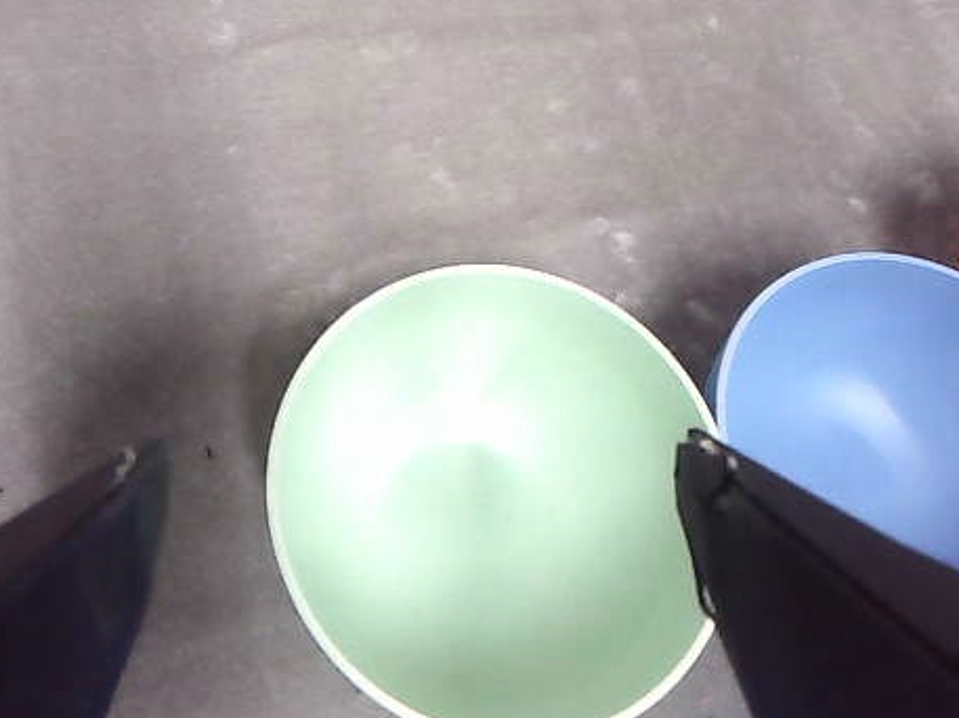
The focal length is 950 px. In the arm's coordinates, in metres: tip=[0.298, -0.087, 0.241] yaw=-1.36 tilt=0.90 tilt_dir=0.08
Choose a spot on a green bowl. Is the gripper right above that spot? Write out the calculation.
Green bowl: at (481, 548)
Going straight down, the gripper lands at: (335, 653)
Offset right in the image ≈ 0.057 m
Offset up in the image ≈ 0.048 m
Image right, in the arm's axes = (cos(yaw), sin(yaw)) = (cos(-1.36), sin(-1.36)) = (0.209, -0.978)
Image up, in the arm's axes = (-sin(yaw), cos(yaw)) = (0.978, 0.209)
Move = offset right × image right + offset up × image up = 0.057 × (0.209, -0.978) + 0.048 × (0.978, 0.209) = (0.059, -0.046) m
New position = tip + move = (0.298, -0.087) + (0.059, -0.046) = (0.357, -0.133) m
Distance to move = √(0.059² + (-0.046)²) = 0.075 m
Lined up (within 0.02 m)? 0.075 ≥ 0.02, so no
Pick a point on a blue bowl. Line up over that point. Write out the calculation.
Blue bowl: at (882, 381)
Going straight down, the gripper lands at: (335, 653)
Offset right in the image ≈ 0.227 m
Offset up in the image ≈ 0.120 m
Image right, in the arm's axes = (cos(yaw), sin(yaw)) = (cos(-1.36), sin(-1.36)) = (0.209, -0.978)
Image up, in the arm's axes = (-sin(yaw), cos(yaw)) = (0.978, 0.209)
Move = offset right × image right + offset up × image up = 0.227 × (0.209, -0.978) + 0.120 × (0.978, 0.209) = (0.165, -0.197) m
New position = tip + move = (0.298, -0.087) + (0.165, -0.197) = (0.463, -0.284) m
Distance to move = √(0.165² + (-0.197)²) = 0.257 m
Already lined up (within 0.02 m)? 0.257 ≥ 0.02, so no
